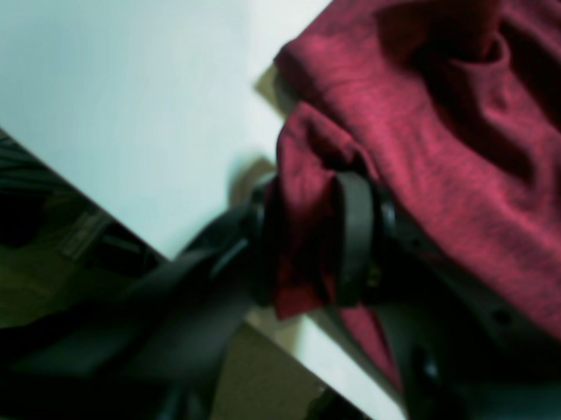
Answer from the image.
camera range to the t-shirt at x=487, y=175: 12.2cm
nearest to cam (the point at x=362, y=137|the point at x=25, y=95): the point at x=362, y=137
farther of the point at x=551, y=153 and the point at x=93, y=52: the point at x=93, y=52
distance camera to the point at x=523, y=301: 11.8cm
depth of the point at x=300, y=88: 12.9cm
